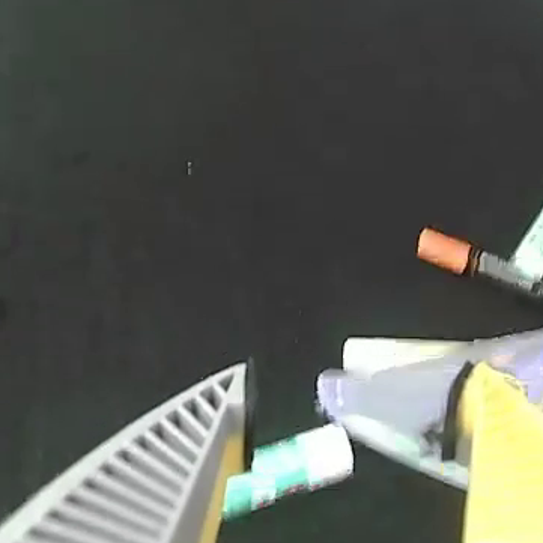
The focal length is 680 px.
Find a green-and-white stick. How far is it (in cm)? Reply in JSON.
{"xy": [289, 473], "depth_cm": 30.5}
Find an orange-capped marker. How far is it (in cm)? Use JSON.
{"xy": [504, 274], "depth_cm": 34.5}
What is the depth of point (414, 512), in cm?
30.2
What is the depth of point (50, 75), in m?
0.372
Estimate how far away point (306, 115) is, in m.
0.373
